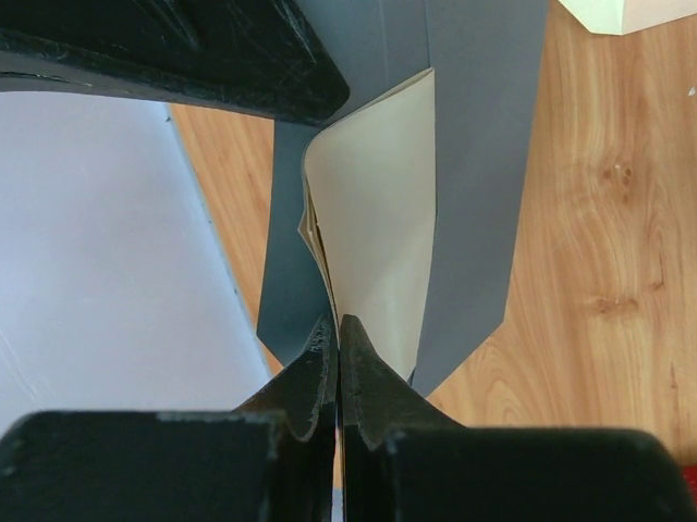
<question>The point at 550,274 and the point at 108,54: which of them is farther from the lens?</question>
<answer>the point at 550,274</answer>
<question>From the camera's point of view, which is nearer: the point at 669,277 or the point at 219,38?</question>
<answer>the point at 219,38</answer>
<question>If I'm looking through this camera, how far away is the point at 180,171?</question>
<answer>approximately 57.2 cm</answer>
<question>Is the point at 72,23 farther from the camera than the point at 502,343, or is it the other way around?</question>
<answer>the point at 502,343</answer>
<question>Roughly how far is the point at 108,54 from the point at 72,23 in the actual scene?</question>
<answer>approximately 0.7 cm</answer>
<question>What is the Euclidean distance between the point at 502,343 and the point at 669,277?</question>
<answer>approximately 13.3 cm</answer>
